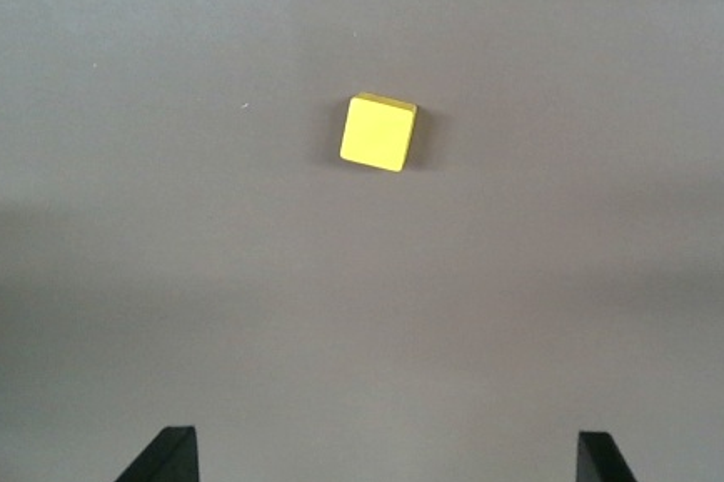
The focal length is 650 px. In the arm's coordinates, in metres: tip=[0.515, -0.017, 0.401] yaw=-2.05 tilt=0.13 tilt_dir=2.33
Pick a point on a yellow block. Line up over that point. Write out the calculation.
Yellow block: pixel (377, 130)
Spot straight below the gripper: (439, 168)
Error right in the image ≈ -0.046 m
Error up in the image ≈ 0.038 m
Image right, in the arm's axes = (cos(yaw), sin(yaw)) = (cos(-2.05), sin(-2.05)) = (-0.461, -0.887)
Image up, in the arm's axes = (-sin(yaw), cos(yaw)) = (0.887, -0.461)
Move = error right · image right + error up · image up = -0.046 · (-0.461, -0.887) + 0.038 · (0.887, -0.461) = (0.055, 0.023) m
Target = tip + move = (0.515, -0.017) + (0.055, 0.023) = (0.570, 0.006) m
Length of the move = √(0.055² + 0.023²) = 0.060 m
Lined up before the move (within 0.02 m)? 0.060 ≥ 0.02, so no
